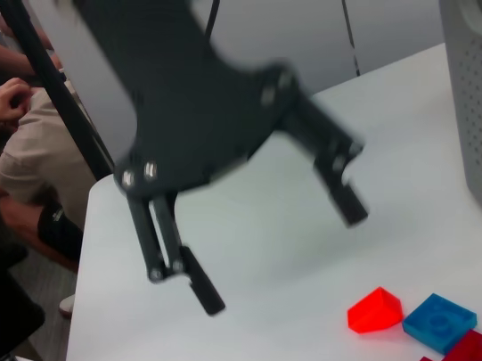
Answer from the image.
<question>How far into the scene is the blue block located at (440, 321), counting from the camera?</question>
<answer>approximately 34.0 centimetres</answer>
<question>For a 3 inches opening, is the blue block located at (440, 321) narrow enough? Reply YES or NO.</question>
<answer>YES</answer>
